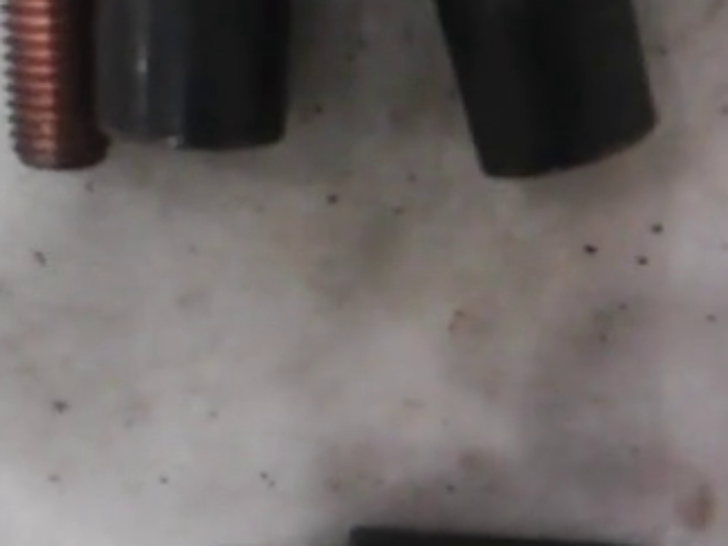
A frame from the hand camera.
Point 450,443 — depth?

I'd say 12.6 cm.

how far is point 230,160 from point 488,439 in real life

4.3 cm

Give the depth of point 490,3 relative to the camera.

Depth: 9.8 cm.

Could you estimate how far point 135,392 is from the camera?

It's roughly 12.5 cm from the lens.

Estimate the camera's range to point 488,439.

Point 488,439 sits about 12.6 cm away.

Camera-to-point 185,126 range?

I'd estimate 10.1 cm.

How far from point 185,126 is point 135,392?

Around 3.7 cm, point to point.

